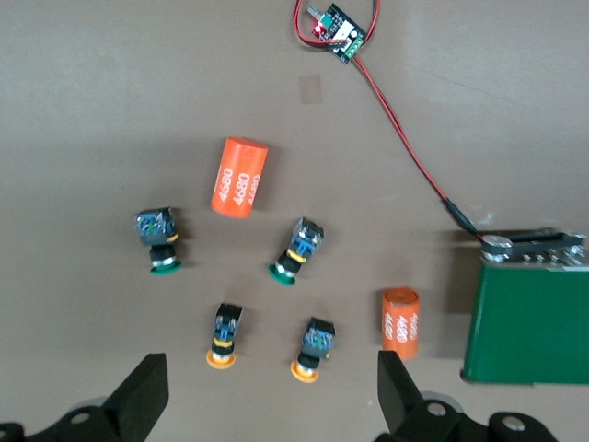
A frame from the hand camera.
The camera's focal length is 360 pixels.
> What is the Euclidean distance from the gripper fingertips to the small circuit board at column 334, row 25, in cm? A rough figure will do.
34 centimeters.
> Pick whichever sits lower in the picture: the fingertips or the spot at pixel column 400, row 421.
The spot at pixel column 400, row 421.
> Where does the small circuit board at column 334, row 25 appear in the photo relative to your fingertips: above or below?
Above.
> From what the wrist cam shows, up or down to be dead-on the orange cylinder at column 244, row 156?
Up.
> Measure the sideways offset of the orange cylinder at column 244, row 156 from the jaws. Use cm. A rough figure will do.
5 centimeters left.
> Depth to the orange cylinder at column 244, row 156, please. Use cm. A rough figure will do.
38 centimeters.
